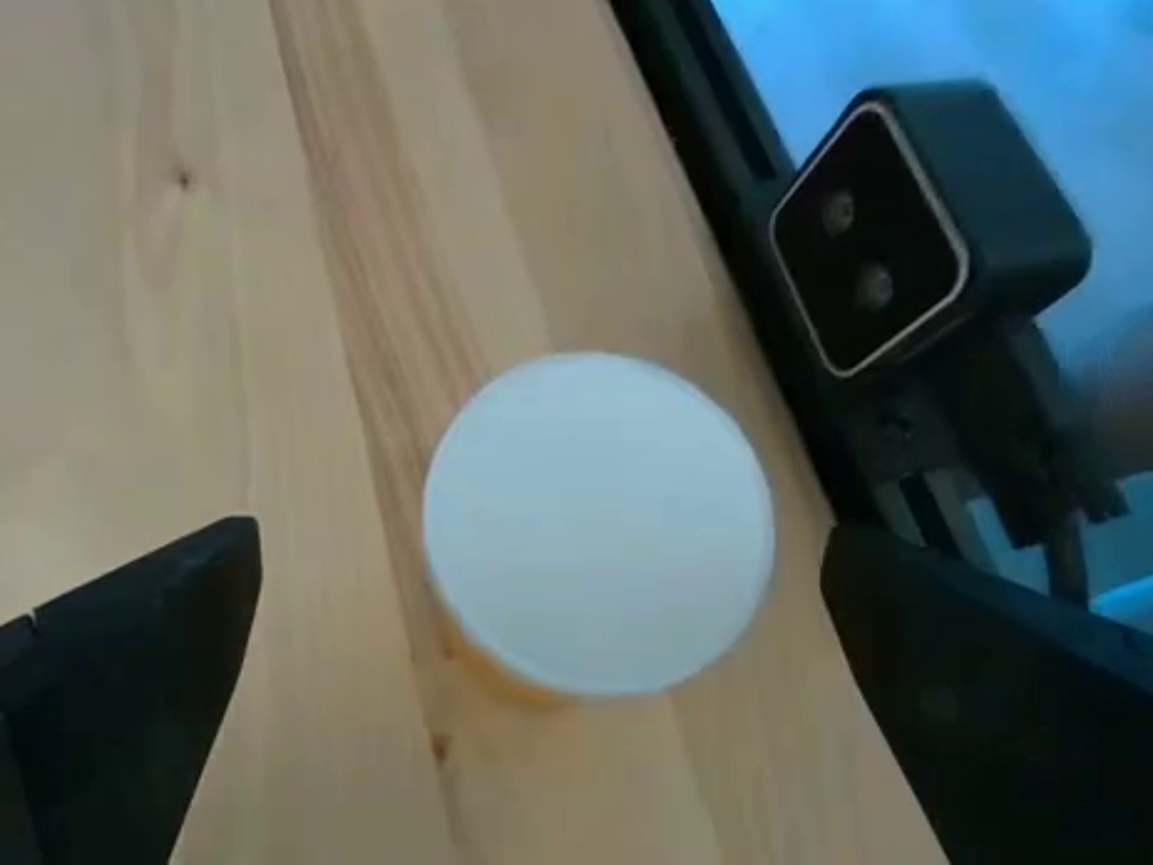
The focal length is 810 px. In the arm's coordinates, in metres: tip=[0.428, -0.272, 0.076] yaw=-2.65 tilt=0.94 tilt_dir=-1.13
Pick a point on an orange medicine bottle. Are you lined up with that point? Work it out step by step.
Orange medicine bottle: at (602, 570)
Going straight down, the gripper lands at: (543, 563)
Offset right in the image ≈ 0.007 m
Offset up in the image ≈ -0.002 m
Image right, in the arm's axes = (cos(yaw), sin(yaw)) = (cos(-2.65), sin(-2.65)) = (-0.882, -0.472)
Image up, in the arm's axes = (-sin(yaw), cos(yaw)) = (0.472, -0.882)
Move = offset right · image right + offset up · image up = 0.007 · (-0.882, -0.472) + (-0.002) · (0.472, -0.882) = (-0.007, -0.002) m
New position = tip + move = (0.428, -0.272) + (-0.007, -0.002) = (0.421, -0.274) m
Distance to move = √((-0.007)² + (-0.002)²) = 0.007 m
Lined up (within 0.02 m)? 0.007 < 0.02, so yes
